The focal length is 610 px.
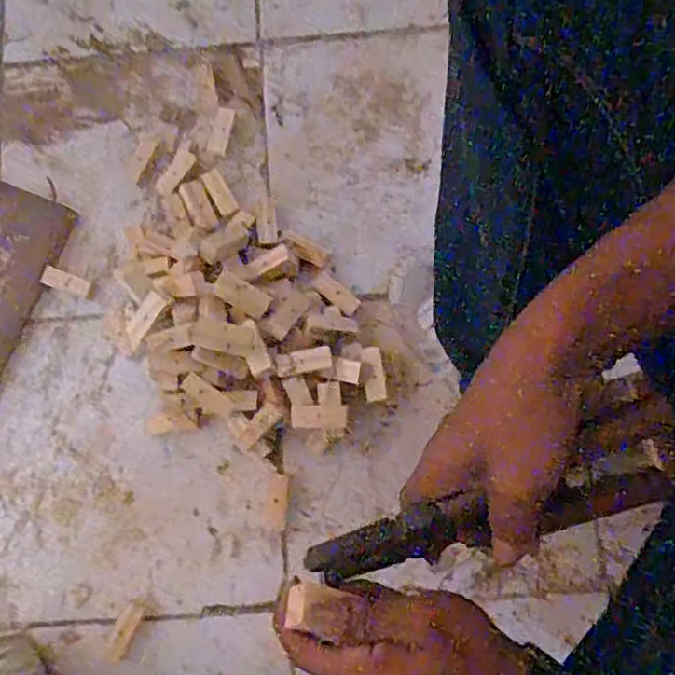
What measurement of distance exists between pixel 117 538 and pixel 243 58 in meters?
0.524

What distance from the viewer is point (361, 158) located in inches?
25.81

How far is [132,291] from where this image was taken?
0.597 m

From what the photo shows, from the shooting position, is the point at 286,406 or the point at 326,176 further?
the point at 326,176

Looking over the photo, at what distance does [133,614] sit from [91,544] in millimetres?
78

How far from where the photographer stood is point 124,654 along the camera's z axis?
57.4 centimetres

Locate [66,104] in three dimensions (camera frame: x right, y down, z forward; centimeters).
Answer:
(-29.9, -25.7, 67.4)

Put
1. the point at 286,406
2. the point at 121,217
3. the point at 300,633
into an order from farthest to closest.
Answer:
the point at 121,217, the point at 286,406, the point at 300,633

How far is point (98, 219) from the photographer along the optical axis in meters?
0.648

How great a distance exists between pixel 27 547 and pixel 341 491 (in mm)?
312

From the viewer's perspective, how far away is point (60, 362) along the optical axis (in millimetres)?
629

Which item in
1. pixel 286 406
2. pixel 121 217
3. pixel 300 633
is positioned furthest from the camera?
pixel 121 217

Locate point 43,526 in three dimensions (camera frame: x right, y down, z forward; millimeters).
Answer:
(-289, 186, 600)

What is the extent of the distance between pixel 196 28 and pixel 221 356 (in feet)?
1.270

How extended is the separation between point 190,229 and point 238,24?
0.247 metres

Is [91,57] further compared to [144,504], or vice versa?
[91,57]

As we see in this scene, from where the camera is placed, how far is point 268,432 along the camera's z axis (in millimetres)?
591

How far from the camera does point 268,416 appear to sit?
58.3cm

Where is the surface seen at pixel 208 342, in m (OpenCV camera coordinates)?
(-0.117, 0.005, 0.552)

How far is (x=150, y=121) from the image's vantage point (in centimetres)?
66.6

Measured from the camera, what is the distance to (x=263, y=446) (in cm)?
59.3

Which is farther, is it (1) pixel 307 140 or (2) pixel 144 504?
(1) pixel 307 140

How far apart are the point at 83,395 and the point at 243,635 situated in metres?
0.284
